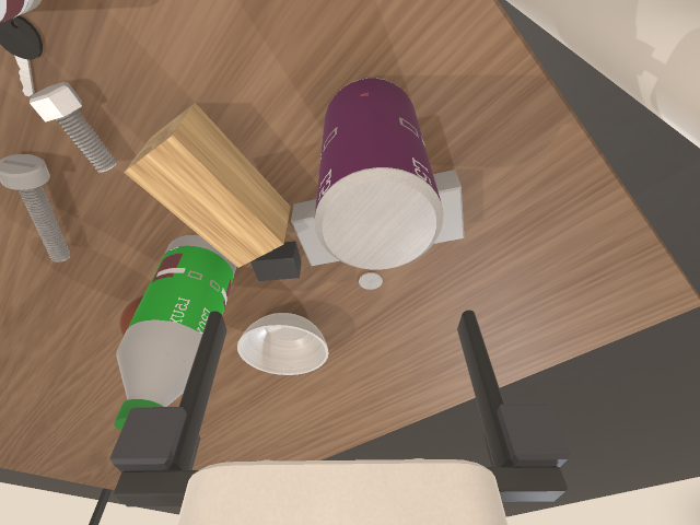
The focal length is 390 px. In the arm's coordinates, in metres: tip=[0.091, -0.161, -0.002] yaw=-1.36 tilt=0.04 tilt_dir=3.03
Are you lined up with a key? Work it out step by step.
Key: at (22, 47)
Where the gripper would land: (344, 214)
Offset right in the image ≈ -0.206 m
Offset up in the image ≈ 0.038 m
Image right, in the arm's axes = (cos(yaw), sin(yaw)) = (cos(-1.36), sin(-1.36)) = (0.209, -0.978)
Image up, in the arm's axes = (-sin(yaw), cos(yaw)) = (0.978, 0.209)
Move = offset right × image right + offset up × image up = -0.206 × (0.209, -0.978) + 0.038 × (0.978, 0.209) = (-0.006, 0.209) m
New position = tip + move = (0.091, -0.161) + (-0.006, 0.209) = (0.085, 0.048) m
Length of the move = √((-0.006)² + 0.209²) = 0.209 m
Lined up (within 0.02 m)? 0.209 ≥ 0.02, so no
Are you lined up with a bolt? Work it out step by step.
Bolt: at (63, 109)
Where the gripper would land: (344, 214)
Offset right in the image ≈ -0.185 m
Offset up in the image ≈ 0.006 m
Image right, in the arm's axes = (cos(yaw), sin(yaw)) = (cos(-1.36), sin(-1.36)) = (0.209, -0.978)
Image up, in the arm's axes = (-sin(yaw), cos(yaw)) = (0.978, 0.209)
Move = offset right × image right + offset up × image up = -0.185 × (0.209, -0.978) + 0.006 × (0.978, 0.209) = (-0.033, 0.182) m
New position = tip + move = (0.091, -0.161) + (-0.033, 0.182) = (0.058, 0.021) m
Length of the move = √((-0.033)² + 0.182²) = 0.185 m
Lined up (within 0.02 m)? 0.185 ≥ 0.02, so no
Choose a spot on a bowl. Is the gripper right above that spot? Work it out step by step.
Bowl: at (283, 345)
Where the gripper would land: (344, 214)
Offset right in the image ≈ -0.073 m
Offset up in the image ≈ -0.289 m
Image right, in the arm's axes = (cos(yaw), sin(yaw)) = (cos(-1.36), sin(-1.36)) = (0.209, -0.978)
Image up, in the arm's axes = (-sin(yaw), cos(yaw)) = (0.978, 0.209)
Move = offset right × image right + offset up × image up = -0.073 × (0.209, -0.978) + (-0.289) × (0.978, 0.209) = (-0.298, 0.011) m
New position = tip + move = (0.091, -0.161) + (-0.298, 0.011) = (-0.207, -0.150) m
Length of the move = √((-0.298)² + 0.011²) = 0.298 m
Lined up (within 0.02 m)? 0.298 ≥ 0.02, so no
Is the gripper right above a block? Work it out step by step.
Block: at (211, 187)
Where the gripper would land: (344, 214)
Offset right in the image ≈ -0.091 m
Offset up in the image ≈ -0.035 m, after correcting for the viewing angle (in raw pixels, the point is above the landing spot)
Image right, in the arm's axes = (cos(yaw), sin(yaw)) = (cos(-1.36), sin(-1.36)) = (0.209, -0.978)
Image up, in the arm's axes = (-sin(yaw), cos(yaw)) = (0.978, 0.209)
Move = offset right × image right + offset up × image up = -0.091 × (0.209, -0.978) + (-0.035) × (0.978, 0.209) = (-0.053, 0.082) m
New position = tip + move = (0.091, -0.161) + (-0.053, 0.082) = (0.038, -0.079) m
Length of the move = √((-0.053)² + 0.082²) = 0.098 m
Lined up (within 0.02 m)? 0.098 ≥ 0.02, so no
